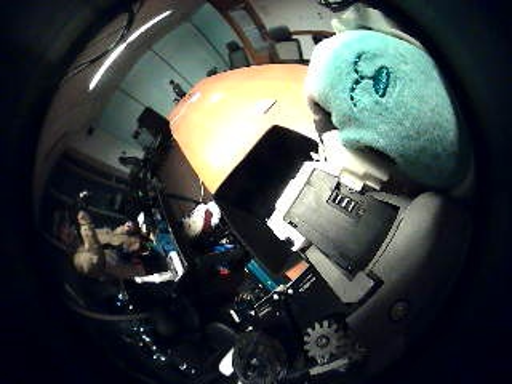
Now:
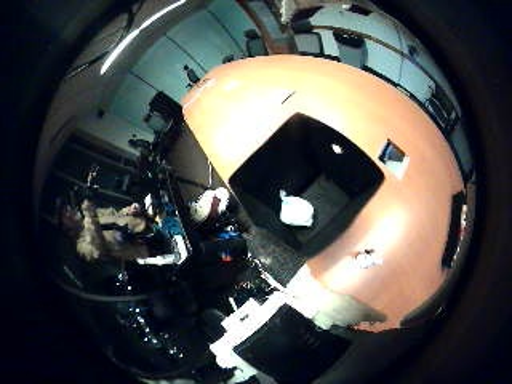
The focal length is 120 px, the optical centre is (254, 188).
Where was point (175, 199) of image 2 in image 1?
[167, 216]
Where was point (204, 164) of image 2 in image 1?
[192, 179]
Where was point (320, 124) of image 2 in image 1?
[297, 135]
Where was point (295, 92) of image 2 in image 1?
[275, 101]
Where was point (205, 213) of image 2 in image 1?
[199, 228]
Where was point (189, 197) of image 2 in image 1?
[181, 213]
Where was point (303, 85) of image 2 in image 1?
[283, 94]
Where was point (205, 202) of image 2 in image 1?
[198, 216]
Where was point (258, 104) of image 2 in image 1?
[241, 117]
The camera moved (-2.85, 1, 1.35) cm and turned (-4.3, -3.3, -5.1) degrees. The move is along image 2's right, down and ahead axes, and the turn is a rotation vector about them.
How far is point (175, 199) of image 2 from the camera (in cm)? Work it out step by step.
Same point in image 1: (167, 216)
Lens distortion: too large to triangulate
Estimated depth ≈ 80.6 cm
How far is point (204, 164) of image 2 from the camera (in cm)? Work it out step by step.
Same point in image 1: (192, 179)
Lens distortion: small
With the camera's turn undone = (192, 179) rotated by (4.3, 3.3, 5.1) degrees = (201, 165)
Parallax in x = 201 − 204 = -3 px, too small to triangulate
Estimated depth ≈ 221.1 cm
